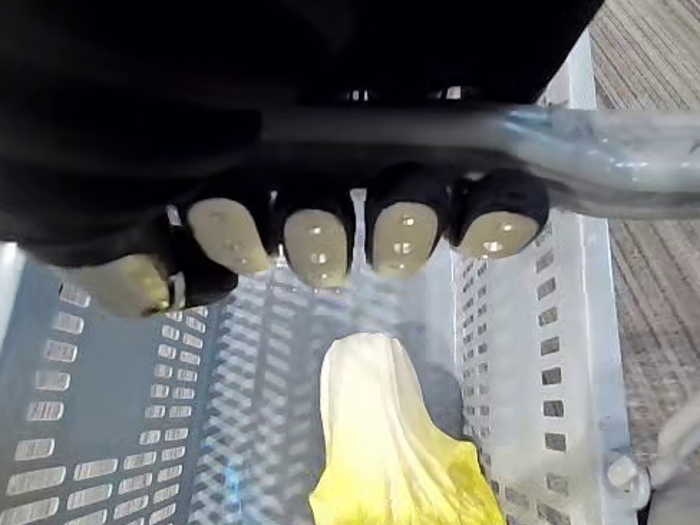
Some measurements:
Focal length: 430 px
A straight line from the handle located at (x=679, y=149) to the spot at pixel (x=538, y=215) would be 24 mm long.
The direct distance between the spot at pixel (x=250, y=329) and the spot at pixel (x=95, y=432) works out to 160 mm.
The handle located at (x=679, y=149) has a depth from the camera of 75 mm.
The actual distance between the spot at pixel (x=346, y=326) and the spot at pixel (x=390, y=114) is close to 297 mm.
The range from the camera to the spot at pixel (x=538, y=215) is 80 mm.
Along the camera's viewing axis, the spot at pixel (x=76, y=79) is 46 mm out.
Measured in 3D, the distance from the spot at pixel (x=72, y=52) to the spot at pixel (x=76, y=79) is 3 mm.
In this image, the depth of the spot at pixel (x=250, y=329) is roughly 363 mm.
